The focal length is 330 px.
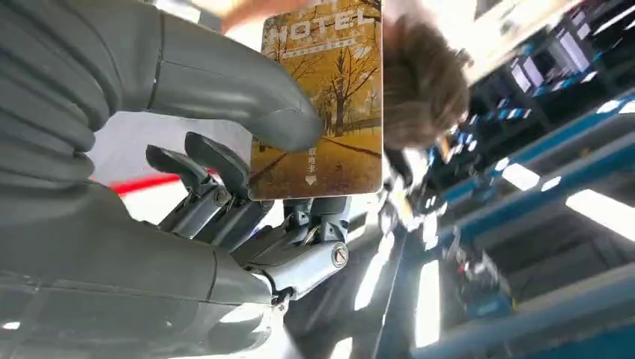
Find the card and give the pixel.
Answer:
[322,97]

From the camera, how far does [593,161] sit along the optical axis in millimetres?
3004

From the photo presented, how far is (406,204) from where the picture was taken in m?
2.092

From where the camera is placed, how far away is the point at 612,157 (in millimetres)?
2940

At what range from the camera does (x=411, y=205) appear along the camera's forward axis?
212.8 cm

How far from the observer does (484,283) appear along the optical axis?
208.2cm

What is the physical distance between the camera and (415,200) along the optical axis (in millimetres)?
2150

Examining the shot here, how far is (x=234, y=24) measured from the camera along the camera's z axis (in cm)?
63.5

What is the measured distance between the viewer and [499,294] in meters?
2.105
